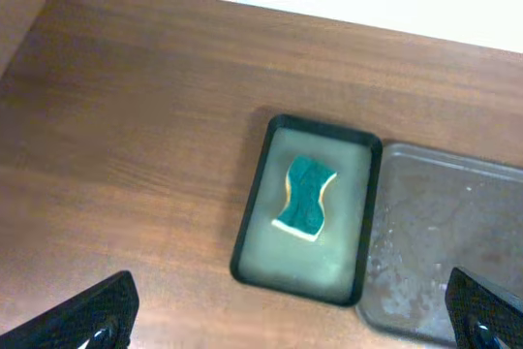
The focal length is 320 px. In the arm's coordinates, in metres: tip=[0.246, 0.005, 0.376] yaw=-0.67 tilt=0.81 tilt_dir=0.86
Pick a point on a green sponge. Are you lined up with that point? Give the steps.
Green sponge: at (300, 219)
Going straight down, the gripper lands at: (279, 290)
Error right in the picture ~ 0.029 m
Error up in the picture ~ 0.098 m
Picture right, in the arm's axes = (cos(yaw), sin(yaw)) = (cos(-0.67), sin(-0.67)) = (0.784, -0.621)
Picture up, in the arm's axes = (-sin(yaw), cos(yaw)) = (0.621, 0.784)
Move = error right * picture right + error up * picture up = 0.029 * (0.784, -0.621) + 0.098 * (0.621, 0.784) = (0.084, 0.059) m
Target = tip + move = (0.246, 0.005) + (0.084, 0.059) = (0.330, 0.064) m
Length of the move = sqrt(0.084**2 + 0.059**2) = 0.103 m
Lined up (within 0.02 m)? 0.103 >= 0.02, so no
